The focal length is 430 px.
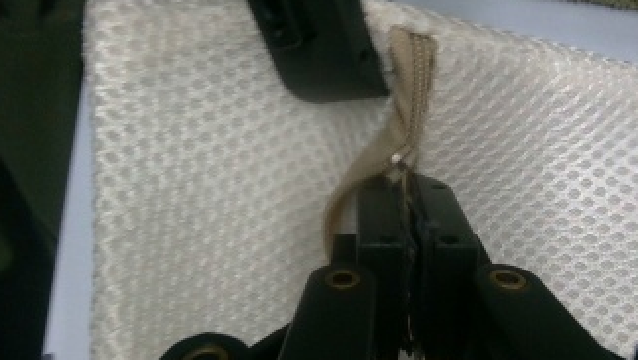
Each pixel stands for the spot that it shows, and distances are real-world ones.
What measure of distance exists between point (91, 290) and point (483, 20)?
165mm

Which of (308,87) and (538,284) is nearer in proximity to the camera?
(538,284)

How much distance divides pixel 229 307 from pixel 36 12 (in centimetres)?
18.3

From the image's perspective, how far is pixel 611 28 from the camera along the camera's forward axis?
17.5 cm

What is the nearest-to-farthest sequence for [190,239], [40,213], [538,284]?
[538,284] → [190,239] → [40,213]

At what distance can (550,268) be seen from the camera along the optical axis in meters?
0.111

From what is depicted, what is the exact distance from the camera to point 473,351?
6.9 centimetres

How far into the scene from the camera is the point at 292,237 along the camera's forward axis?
0.356ft

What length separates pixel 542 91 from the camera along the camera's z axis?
4.27 inches

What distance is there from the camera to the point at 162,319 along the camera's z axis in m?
0.107

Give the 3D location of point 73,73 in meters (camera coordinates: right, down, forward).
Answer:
(-0.108, -0.047, 0.201)

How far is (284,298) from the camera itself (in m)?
0.106

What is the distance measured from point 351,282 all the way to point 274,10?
6.0 cm

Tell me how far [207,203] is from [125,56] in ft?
0.177

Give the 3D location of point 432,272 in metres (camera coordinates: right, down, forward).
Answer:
(0.019, 0.016, 0.070)

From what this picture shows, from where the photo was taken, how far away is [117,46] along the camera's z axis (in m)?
0.128

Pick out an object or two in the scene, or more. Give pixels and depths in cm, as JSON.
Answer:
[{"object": "beige zipper tape", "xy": [412, 65], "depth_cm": 9.7}]

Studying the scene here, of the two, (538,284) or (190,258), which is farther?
(190,258)
